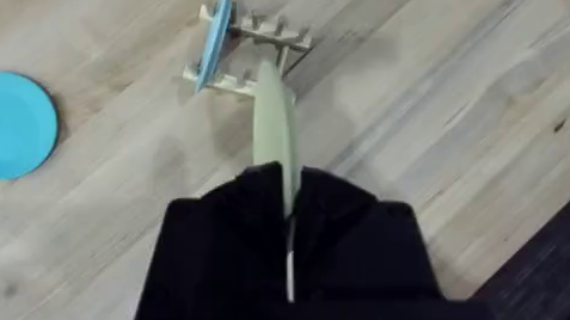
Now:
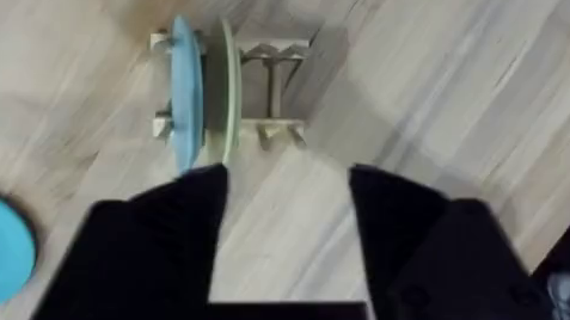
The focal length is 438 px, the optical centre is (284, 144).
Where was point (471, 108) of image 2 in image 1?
[423, 136]
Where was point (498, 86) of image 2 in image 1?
[447, 126]
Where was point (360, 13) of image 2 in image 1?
[350, 41]
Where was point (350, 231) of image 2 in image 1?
hidden
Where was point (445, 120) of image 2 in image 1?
[401, 140]
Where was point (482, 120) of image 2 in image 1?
[431, 149]
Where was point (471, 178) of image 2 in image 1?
[415, 196]
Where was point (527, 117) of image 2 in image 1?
[468, 158]
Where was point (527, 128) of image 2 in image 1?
[467, 168]
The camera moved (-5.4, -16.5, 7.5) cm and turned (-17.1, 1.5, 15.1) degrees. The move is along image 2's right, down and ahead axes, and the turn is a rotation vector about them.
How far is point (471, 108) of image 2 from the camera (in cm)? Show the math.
Match in image 1: (423, 136)
Lens distortion: small
Without the rotation = (423, 136) rotated by (17.1, -1.5, -15.1) degrees = (394, -35)
Disparity in y = -35 − 108 = -143 px
Pixels from centre = -35 − 144 = -179 px
Depth = (focal length × move down − pixels from centre × move ahead) ÷ disparity = (438 × (-16.5) − (-179) × 7.5) ÷ (-143) = (-7227 − (-1342.5)) ÷ (-143) = -5884.5 ÷ (-143) = 41.2 cm
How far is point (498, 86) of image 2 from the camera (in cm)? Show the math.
Match in image 1: (447, 126)
Lens distortion: small
Without the rotation = (447, 126) rotated by (17.1, -1.5, -15.1) degrees = (417, -53)
Disparity in y = -53 − 86 = -139 px
Pixels from centre = -53 − 144 = -197 px
Depth = (focal length × move down − pixels from centre × move ahead) ÷ disparity = (438 × (-16.5) − (-197) × 7.5) ÷ (-139) = (-7227 − (-1477.5)) ÷ (-139) = -5749.5 ÷ (-139) = 41.4 cm
